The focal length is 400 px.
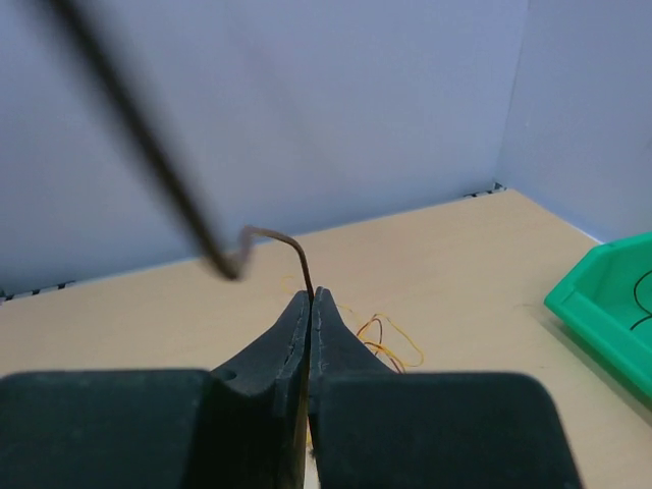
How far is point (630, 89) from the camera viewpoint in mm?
431

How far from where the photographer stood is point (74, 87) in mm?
427

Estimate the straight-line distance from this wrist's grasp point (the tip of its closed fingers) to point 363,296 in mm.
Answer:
293

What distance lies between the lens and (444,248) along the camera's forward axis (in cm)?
50.3

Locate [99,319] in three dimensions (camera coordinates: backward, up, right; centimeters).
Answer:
(-43.3, -7.8, -24.8)

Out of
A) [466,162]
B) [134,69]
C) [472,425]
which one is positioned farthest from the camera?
[466,162]

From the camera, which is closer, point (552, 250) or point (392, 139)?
point (552, 250)

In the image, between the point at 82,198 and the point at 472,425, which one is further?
the point at 82,198

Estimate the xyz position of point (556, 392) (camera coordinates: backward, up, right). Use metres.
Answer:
(-0.327, -0.119, 0.187)

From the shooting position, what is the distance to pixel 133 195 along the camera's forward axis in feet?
1.650

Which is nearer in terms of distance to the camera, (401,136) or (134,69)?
(134,69)

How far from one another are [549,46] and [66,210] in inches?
25.33

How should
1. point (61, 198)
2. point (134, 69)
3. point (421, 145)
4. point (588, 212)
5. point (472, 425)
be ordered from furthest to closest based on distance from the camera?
point (421, 145)
point (588, 212)
point (61, 198)
point (134, 69)
point (472, 425)

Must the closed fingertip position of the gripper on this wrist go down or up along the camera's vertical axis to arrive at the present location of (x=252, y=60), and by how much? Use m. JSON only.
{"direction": "up", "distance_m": 0.237}

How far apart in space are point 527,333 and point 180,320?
0.348 metres

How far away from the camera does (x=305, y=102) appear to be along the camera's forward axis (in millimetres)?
510

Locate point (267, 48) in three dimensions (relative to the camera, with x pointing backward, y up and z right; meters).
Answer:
(-0.465, 0.231, -0.070)

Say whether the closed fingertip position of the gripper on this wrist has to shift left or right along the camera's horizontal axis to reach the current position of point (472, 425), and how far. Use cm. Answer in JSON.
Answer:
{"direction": "right", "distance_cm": 1.6}

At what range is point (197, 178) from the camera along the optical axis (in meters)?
0.514

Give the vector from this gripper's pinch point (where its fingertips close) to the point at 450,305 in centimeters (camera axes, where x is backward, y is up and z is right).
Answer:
(-27.0, -4.1, 13.3)

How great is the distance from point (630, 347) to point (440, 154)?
0.378 meters

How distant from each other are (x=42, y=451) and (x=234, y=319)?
0.403 m

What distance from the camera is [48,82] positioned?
1.372 ft

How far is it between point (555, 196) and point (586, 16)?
0.717 feet

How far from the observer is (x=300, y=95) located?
1.652 feet

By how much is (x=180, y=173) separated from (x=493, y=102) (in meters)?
0.456

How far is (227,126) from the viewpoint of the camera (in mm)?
496
